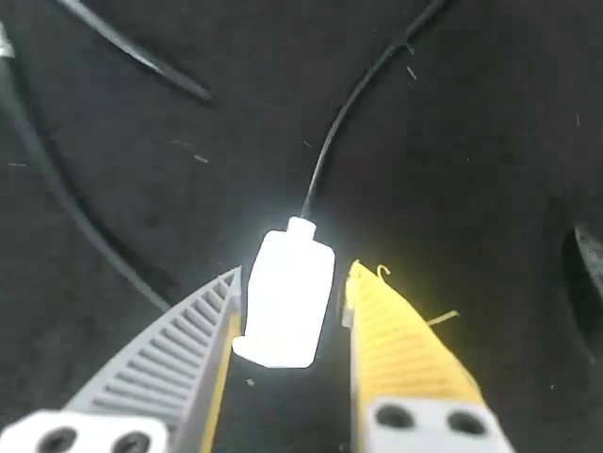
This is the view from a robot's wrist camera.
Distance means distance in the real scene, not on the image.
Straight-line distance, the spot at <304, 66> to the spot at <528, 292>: 5.6in.
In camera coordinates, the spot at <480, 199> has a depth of 7.5in.
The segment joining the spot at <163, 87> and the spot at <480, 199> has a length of 5.6in.
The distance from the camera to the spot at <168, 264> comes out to 6.8in.
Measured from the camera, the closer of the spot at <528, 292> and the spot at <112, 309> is the spot at <112, 309>.
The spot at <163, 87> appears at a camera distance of 6.6in.
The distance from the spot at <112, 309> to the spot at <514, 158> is 7.2in.
